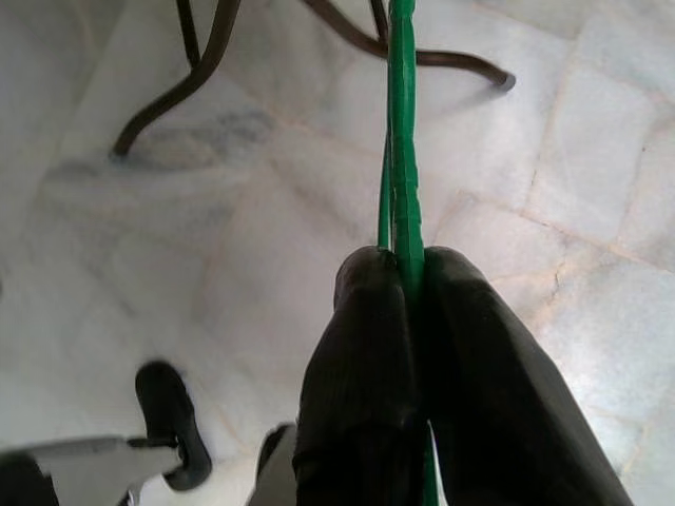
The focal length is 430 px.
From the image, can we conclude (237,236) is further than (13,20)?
No

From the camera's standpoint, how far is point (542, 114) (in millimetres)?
660

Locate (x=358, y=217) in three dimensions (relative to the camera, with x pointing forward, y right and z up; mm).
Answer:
(653, 30, 51)

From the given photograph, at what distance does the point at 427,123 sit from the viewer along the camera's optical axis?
0.66 metres

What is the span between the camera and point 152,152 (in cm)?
68.8

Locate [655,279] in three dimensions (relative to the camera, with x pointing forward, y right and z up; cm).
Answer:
(64.1, 47.9, -4.3)

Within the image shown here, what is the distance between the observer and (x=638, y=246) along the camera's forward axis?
64.3 centimetres

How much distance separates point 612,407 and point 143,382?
27.82 inches

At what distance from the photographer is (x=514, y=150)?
658mm

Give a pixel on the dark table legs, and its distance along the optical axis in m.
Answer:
[201, 74], 0.536 m

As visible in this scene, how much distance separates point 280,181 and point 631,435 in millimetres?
651

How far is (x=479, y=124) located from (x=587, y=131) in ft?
0.55

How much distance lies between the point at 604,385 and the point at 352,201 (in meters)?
0.47

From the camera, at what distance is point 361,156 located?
660 millimetres

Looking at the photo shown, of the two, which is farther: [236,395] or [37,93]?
[37,93]

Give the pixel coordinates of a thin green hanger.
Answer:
(401,127)

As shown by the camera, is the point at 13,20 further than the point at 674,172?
Yes

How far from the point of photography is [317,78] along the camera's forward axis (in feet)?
2.20

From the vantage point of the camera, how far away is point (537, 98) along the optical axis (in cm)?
66.2
